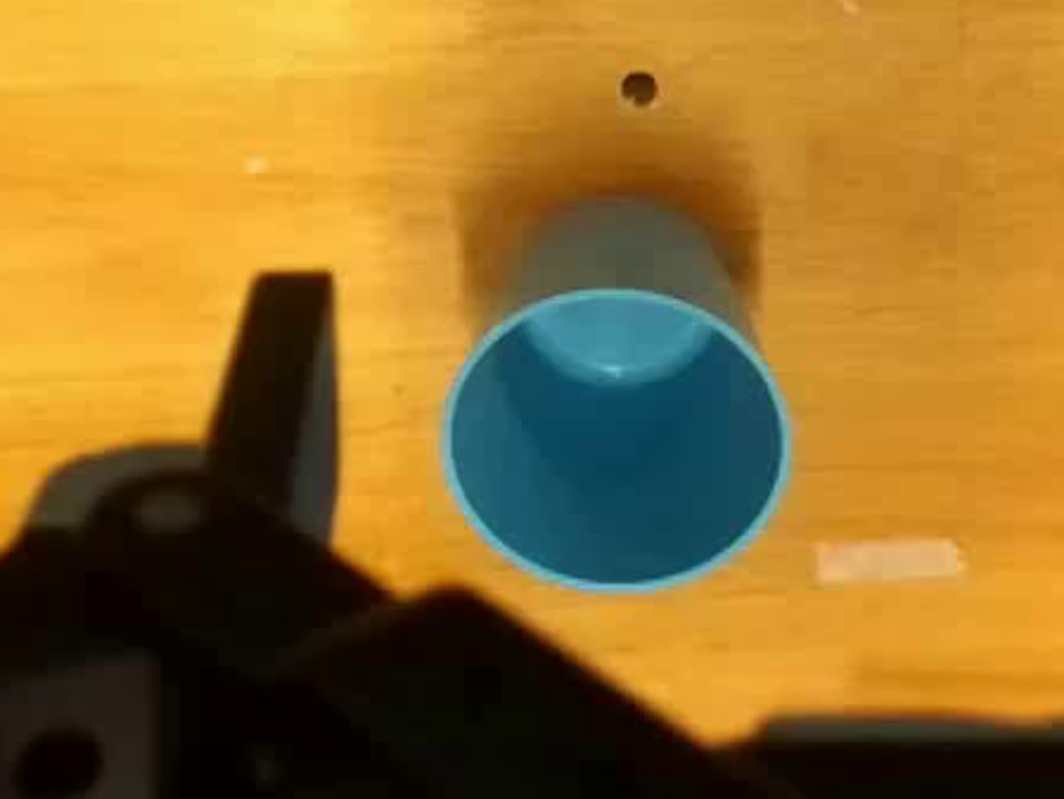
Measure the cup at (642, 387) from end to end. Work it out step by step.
Physical size ≈ 9.1 cm
Opposite edges: (545, 576), (715, 248)
Size in the image = √((715 − 545)² + (576 − 248)²) = 369 px
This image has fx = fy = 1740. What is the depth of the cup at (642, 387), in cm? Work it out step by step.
Distance from the camera = focal length × physical size ÷ size in the image = 1740 × 9.1 ÷ 369 = 42.9 cm
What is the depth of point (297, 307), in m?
0.147
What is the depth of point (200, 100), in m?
0.468
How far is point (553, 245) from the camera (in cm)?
44.7
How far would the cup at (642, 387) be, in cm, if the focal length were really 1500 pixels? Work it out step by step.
Distance from the camera = focal length × physical size ÷ size in the image = 1500 × 9.1 ÷ 369 = 37.0 cm
